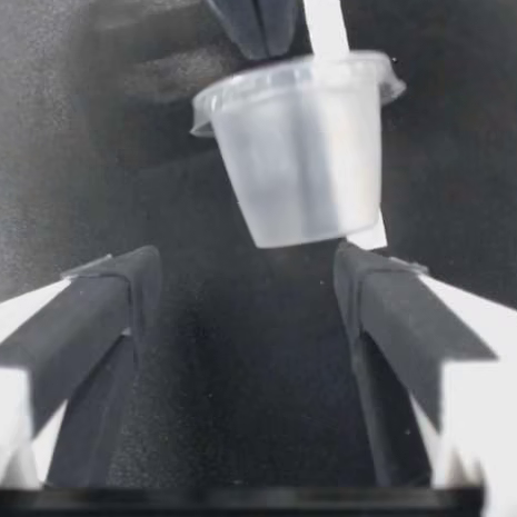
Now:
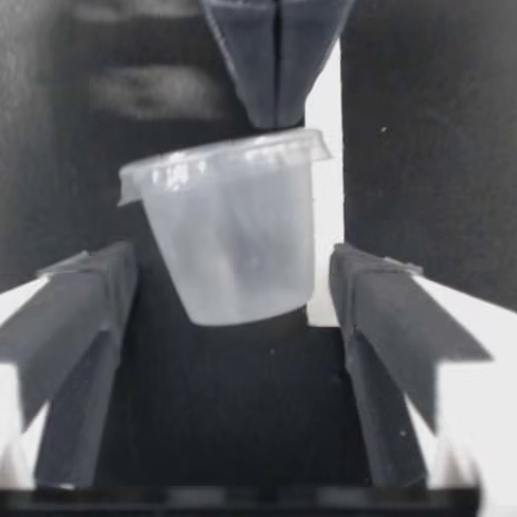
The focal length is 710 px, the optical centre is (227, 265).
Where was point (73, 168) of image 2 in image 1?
[114, 157]
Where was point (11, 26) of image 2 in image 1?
[45, 50]
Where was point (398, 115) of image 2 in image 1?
[407, 40]
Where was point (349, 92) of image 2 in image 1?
[356, 31]
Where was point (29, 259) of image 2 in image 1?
[86, 245]
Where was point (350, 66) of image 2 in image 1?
[353, 8]
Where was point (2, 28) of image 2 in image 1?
[37, 54]
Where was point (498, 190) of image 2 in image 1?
out of view
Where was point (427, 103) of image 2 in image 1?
[434, 23]
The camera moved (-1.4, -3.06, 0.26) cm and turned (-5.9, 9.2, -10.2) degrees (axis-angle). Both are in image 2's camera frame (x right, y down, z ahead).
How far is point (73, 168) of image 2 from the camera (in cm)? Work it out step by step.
Match in image 1: (114, 157)
Lens distortion: small
Corrected for the turn = (114, 157) rotated by (5.9, -9.2, 10.2) degrees = (19, 45)
Shift in y = 45 - 168 = -123 px
Pixels from centre = 45 - 265 = -220 px
Depth = (focal length · move down - pixels from centre · move ahead) / shift = (710 · (-3.06) - (-220) · 0.26) / (-123) = (-2172.6 - (-57.2)) / (-123) = -2115.4 / (-123) = 17.2 cm
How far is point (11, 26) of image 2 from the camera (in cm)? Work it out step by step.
Match in image 1: (45, 50)
Lens distortion: small
Corrected for the turn = (45, 50) rotated by (5.9, -9.2, 10.2) degrees = (-40, -89)
Shift in y = -89 - 26 = -115 px
Pixels from centre = -89 - 265 = -354 px
Depth = (focal length · move down - pixels from centre · move ahead) / shift = (710 · (-3.06) - (-354) · 0.26) / (-115) = (-2172.6 - (-92.04)) / (-115) = -2080.56 / (-115) = 18.1 cm
